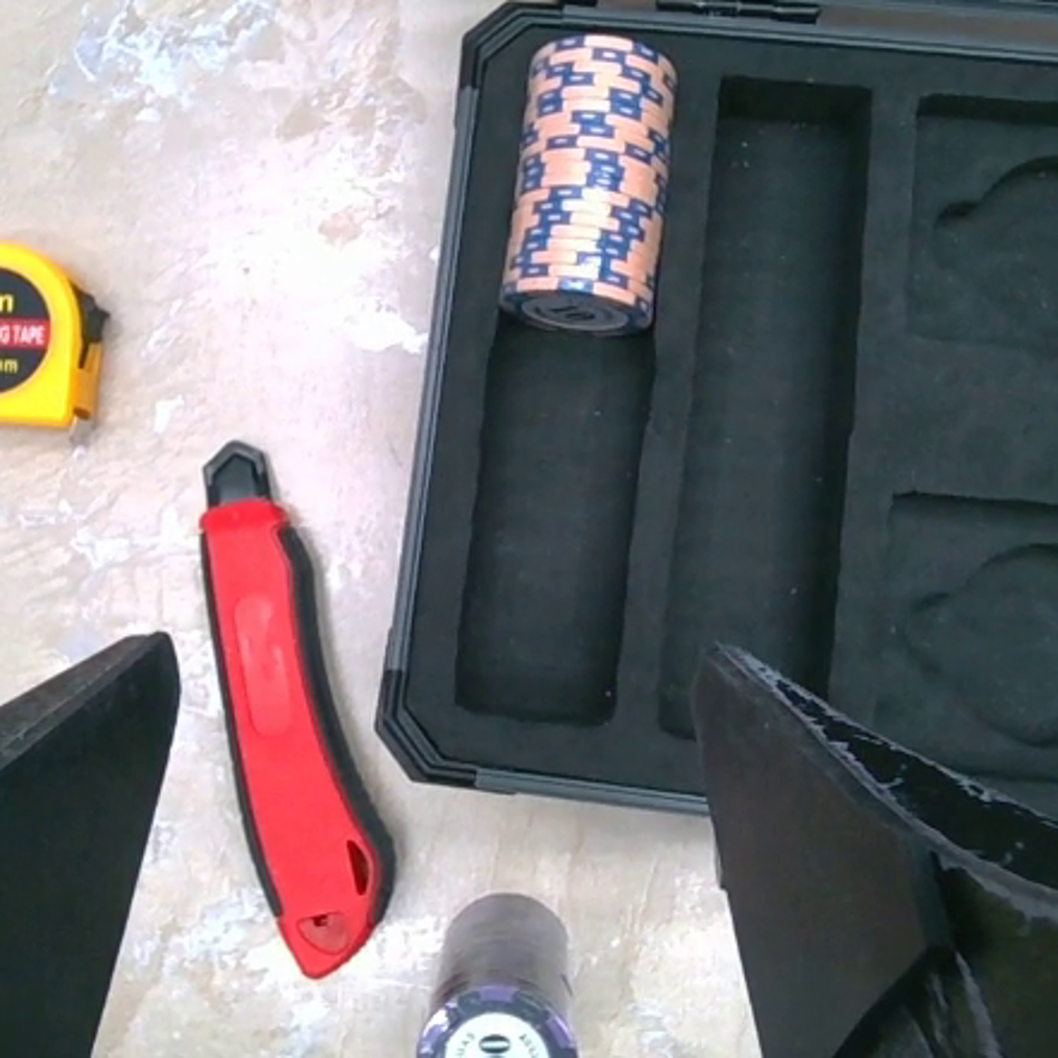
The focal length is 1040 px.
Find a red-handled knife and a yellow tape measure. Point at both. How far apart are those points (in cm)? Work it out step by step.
Red-handled knife: at (319, 843), depth: about 30.4 cm
Yellow tape measure: at (3, 321), depth: about 31.8 cm
Difference across the image: about 18.6 cm
Depth difference = 31.8 - 30.4 = 1.4 cm
Total distance = sqrt(difference across the image^2 + depth difference^2) = sqrt(18.6^2 + 1.4^2) = 18.7 cm
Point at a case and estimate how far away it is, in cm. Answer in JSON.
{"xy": [1025, 448], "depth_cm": 26.3}
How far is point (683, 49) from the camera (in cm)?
27.7
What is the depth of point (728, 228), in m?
0.288
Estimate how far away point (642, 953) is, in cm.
31.7
